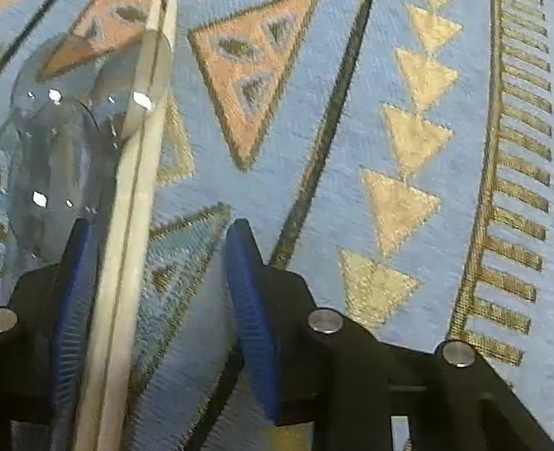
1. Please tell me whether the spot at pixel <228, 373> or the spot at pixel <251, 97> is farther from the camera.
the spot at pixel <251, 97>
2. Need the closer of the spot at pixel <44, 204> and the spot at pixel <296, 329> to the camera.
the spot at pixel <296, 329>
3. Say whether the spot at pixel <44, 270> is located less than 5.1 centimeters from the camera that shot this. (Y/N)
N
4. quick check: the spot at pixel <8, 129> or the spot at pixel <532, 6> closer to cam?
the spot at pixel <8, 129>
5. What is the distance between the spot at pixel <8, 129> and the spot at pixel <296, 329>, measured point to point?
~13.0 centimeters
6. Between the spot at pixel <251, 97> and the spot at pixel <44, 270>, what's the distance?
~9.4 centimeters
